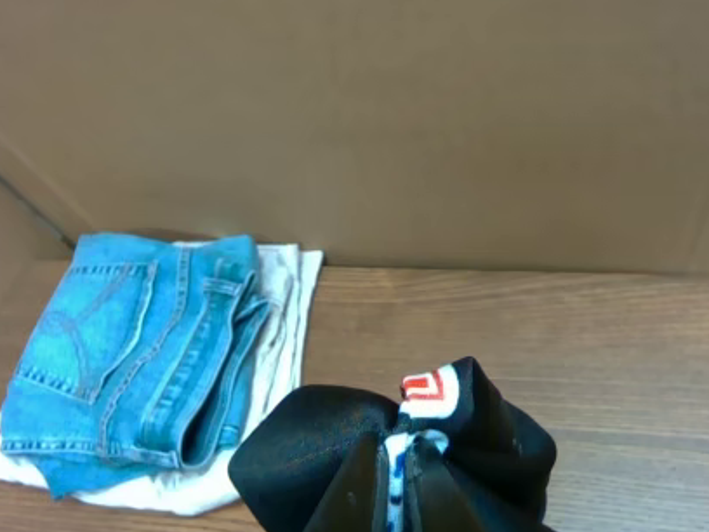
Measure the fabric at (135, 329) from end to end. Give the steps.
Physical size ≈ 22.9 cm
Opposite edges: (132, 477), (138, 237)
Apparent size = √((138 − 132)² + (477 − 237)²) = 240 px
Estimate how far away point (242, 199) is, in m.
0.576
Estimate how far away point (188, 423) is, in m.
0.446
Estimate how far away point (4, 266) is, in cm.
69.5
